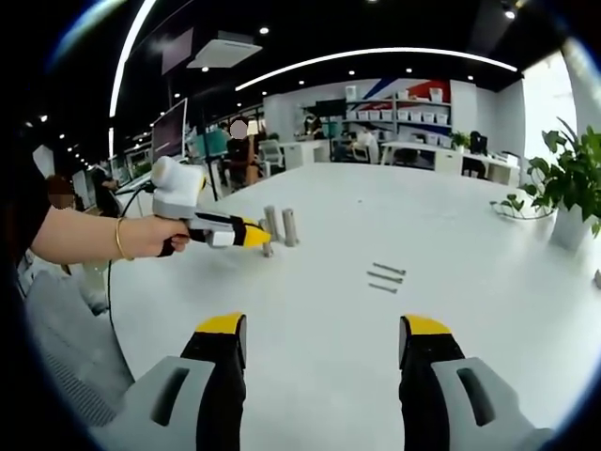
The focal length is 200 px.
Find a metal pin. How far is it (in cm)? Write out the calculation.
Location: (291, 240)
Opposite edges: (289, 208), (292, 246)
Apparent size = sqrt((292 - 289)^2 + (246 - 208)^2) = 38 px
Physical size: about 6.7 cm
Distance = focal length * physical size / apparent size = 200 * 6.7 / 38 = 35.3 cm
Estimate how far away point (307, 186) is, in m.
0.694
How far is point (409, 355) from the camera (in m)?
0.092
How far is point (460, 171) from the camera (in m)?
2.104
